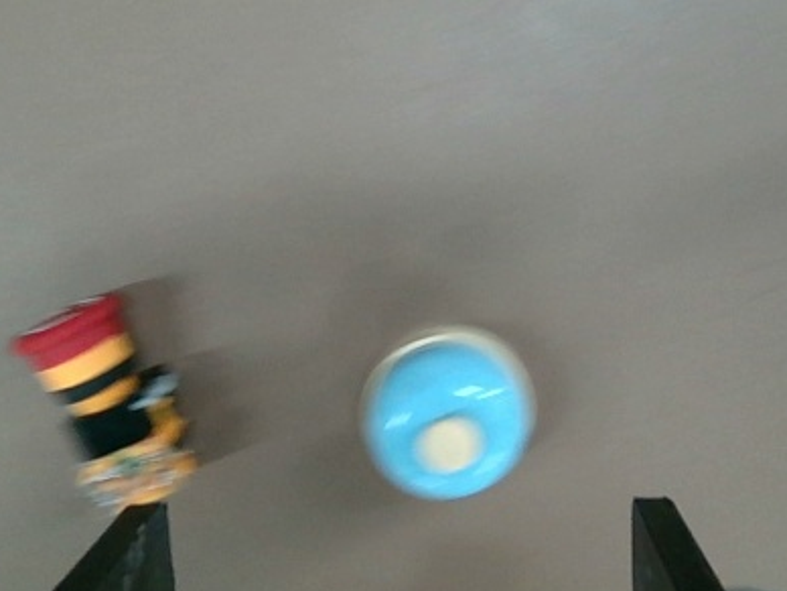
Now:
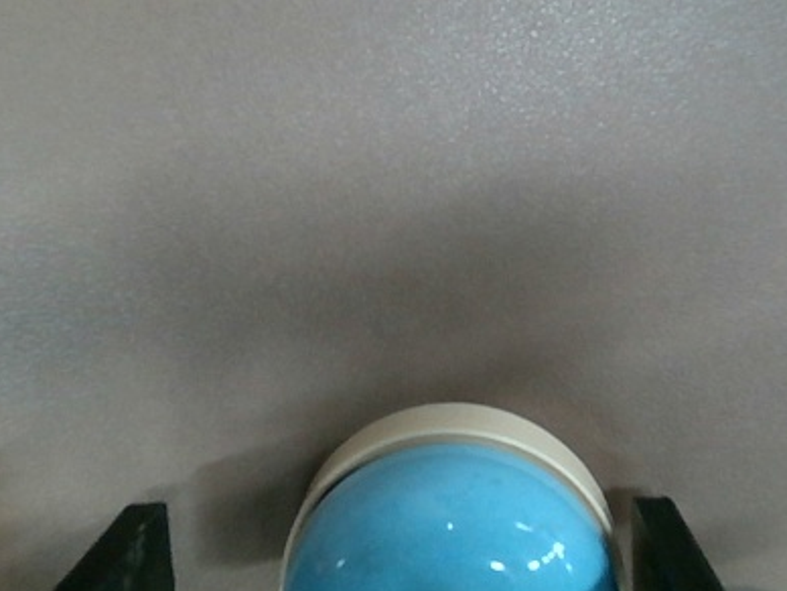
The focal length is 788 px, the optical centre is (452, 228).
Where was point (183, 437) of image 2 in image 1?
[322, 339]
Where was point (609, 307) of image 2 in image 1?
[529, 277]
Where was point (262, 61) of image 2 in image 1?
[366, 159]
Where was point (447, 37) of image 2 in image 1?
[454, 150]
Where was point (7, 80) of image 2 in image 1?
[241, 166]
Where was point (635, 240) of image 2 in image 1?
[541, 246]
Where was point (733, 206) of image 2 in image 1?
[587, 230]
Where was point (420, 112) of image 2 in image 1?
[441, 185]
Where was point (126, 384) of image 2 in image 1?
[295, 313]
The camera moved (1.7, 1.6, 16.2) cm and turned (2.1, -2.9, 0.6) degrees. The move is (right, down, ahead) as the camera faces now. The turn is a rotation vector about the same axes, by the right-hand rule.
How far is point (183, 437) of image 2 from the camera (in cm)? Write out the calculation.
Match in image 1: (322, 339)
Lens distortion: small
With the camera's turn undone = (322, 339) rotated by (-2.1, 2.9, -0.6) degrees = (363, 369)
Disparity in x = 363 − 183 = 180 px
Pixels from centre = 363 − 452 = -89 px
Depth = (focal length × move right − pixels from centre × move ahead) ÷ disparity = (788 × 1.7 − (-89) × 16.2) ÷ 180 = (1339.6 − (-1441.8)) ÷ 180 = 2781.4 ÷ 180 = 15.5 cm
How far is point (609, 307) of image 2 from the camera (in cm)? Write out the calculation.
Match in image 1: (529, 277)
Lens distortion: small
With the camera's turn undone = (529, 277) rotated by (-2.1, 2.9, -0.6) degrees = (570, 305)
Disparity in x = 570 − 609 = -39 px
Pixels from centre = 570 − 452 = 118 px
Depth = (focal length × move right − pixels from centre × move ahead) ÷ disparity = (788 × 1.7 − 118 × 16.2) ÷ (-39) = (1339.6 − 1911.6) ÷ (-39) = -572 ÷ (-39) = 14.7 cm
